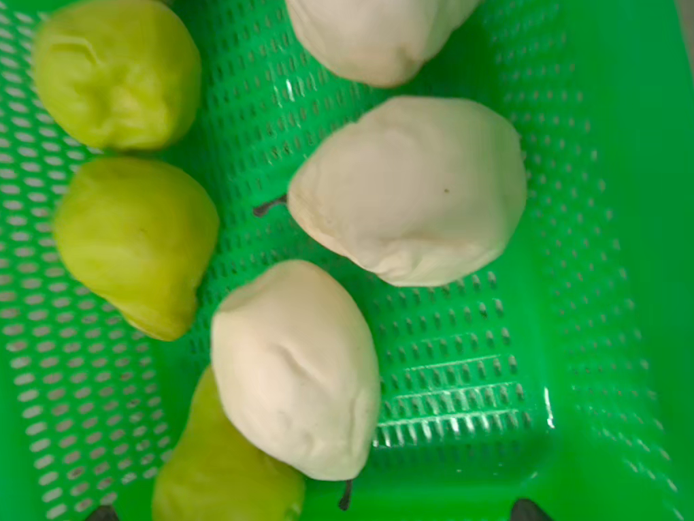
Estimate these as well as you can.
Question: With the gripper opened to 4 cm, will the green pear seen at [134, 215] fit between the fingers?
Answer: no

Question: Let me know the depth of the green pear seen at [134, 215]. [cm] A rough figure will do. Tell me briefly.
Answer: Depth: 20 cm.

